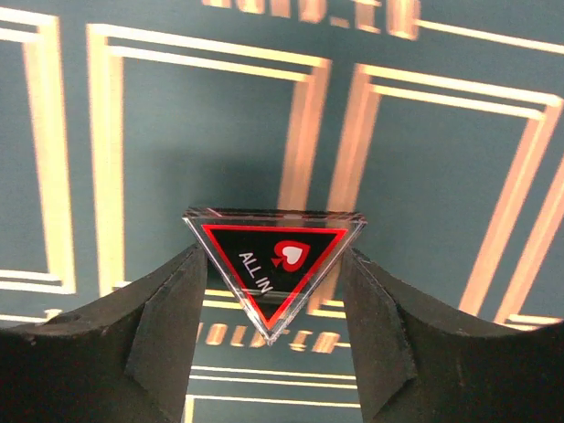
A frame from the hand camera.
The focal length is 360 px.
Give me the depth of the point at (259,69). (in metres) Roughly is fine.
It's about 0.12 metres away.
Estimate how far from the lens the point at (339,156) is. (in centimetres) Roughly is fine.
14 centimetres.
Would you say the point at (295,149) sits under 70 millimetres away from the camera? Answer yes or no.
No.
